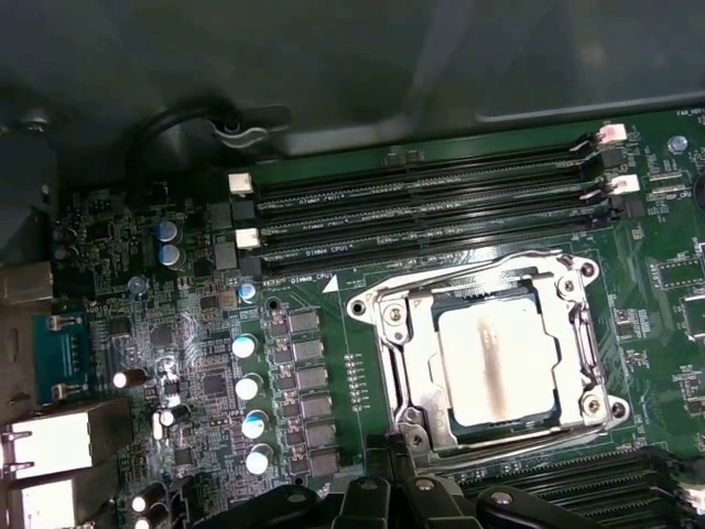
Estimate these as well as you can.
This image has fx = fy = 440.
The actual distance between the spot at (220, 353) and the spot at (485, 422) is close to 4 inches.
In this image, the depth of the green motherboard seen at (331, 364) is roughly 7 inches.
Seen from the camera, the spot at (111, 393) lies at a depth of 6 inches.
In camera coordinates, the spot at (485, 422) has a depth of 6 inches.
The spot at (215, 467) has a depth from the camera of 6 inches.
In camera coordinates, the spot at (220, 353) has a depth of 6 inches.
